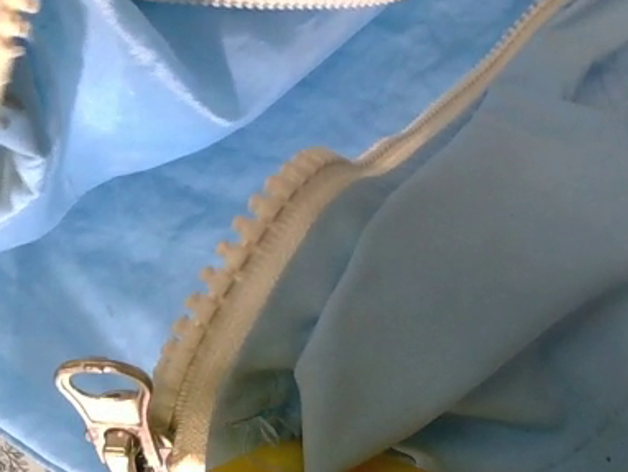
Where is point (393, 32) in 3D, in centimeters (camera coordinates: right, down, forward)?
(3.0, -7.6, 23.8)

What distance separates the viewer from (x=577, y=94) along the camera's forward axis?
21.1cm

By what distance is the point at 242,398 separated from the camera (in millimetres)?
87

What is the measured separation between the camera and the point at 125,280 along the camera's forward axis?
255mm

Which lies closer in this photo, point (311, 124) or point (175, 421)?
point (175, 421)

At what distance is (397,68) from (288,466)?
181mm

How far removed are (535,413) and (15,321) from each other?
21.8 centimetres

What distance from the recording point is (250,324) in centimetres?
8.8

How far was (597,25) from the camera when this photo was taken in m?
0.216

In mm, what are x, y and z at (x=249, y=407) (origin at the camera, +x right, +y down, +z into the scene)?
(-9, 24, 89)

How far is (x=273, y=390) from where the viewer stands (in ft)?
0.297

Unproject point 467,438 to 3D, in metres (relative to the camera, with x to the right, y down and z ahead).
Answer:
(0.025, 0.033, 0.105)

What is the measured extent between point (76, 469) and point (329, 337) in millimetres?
187

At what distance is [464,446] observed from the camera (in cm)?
10.4

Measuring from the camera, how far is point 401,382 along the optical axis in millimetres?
88

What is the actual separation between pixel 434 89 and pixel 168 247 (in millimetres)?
117

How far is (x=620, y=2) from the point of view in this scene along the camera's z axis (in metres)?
0.216

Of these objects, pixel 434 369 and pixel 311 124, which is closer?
pixel 434 369

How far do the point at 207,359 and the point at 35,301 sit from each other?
0.201m

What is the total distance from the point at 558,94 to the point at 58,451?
217 millimetres
